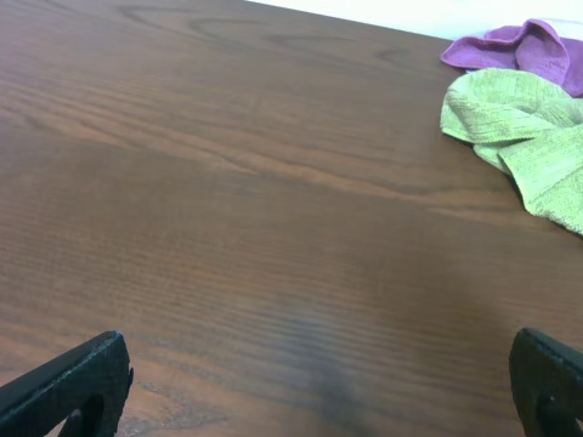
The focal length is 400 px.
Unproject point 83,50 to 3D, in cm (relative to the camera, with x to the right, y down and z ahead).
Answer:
(-22.3, -18.1, 43.2)

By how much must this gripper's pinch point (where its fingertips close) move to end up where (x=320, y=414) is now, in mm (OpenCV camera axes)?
(10, 68, 110)

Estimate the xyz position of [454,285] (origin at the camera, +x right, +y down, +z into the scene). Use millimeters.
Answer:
(112, 46, 263)

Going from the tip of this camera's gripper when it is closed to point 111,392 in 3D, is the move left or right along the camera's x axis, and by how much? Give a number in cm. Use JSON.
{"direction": "left", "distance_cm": 4.6}

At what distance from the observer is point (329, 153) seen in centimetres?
34.7

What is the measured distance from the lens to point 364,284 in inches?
10.20

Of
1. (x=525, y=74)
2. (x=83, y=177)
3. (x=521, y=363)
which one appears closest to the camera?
(x=521, y=363)

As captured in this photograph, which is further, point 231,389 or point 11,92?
point 11,92

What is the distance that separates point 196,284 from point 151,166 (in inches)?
4.68

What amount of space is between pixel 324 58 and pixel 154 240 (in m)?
0.312

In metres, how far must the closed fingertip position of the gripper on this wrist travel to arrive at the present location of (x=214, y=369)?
0.140

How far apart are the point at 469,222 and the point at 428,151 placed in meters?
0.089

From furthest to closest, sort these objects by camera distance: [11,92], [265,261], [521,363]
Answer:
[11,92] → [265,261] → [521,363]

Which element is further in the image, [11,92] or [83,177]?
[11,92]

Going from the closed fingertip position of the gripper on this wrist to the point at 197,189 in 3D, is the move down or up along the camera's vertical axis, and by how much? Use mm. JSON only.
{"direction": "up", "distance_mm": 56}

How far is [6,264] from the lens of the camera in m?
0.252

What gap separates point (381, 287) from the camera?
10.21 inches

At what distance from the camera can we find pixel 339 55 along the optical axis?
1.562ft

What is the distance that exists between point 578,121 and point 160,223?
14.37 inches

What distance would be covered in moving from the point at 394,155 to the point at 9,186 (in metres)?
0.305

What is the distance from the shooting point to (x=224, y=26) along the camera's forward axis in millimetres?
501

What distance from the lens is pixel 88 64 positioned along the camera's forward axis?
412 millimetres

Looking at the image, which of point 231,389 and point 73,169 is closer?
point 231,389

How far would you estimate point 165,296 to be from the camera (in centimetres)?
24.5

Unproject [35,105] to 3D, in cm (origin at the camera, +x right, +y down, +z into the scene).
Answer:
(-22.8, -10.1, 36.2)

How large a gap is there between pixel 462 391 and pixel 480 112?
0.776 ft

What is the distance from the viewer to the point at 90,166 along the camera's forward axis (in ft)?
1.030
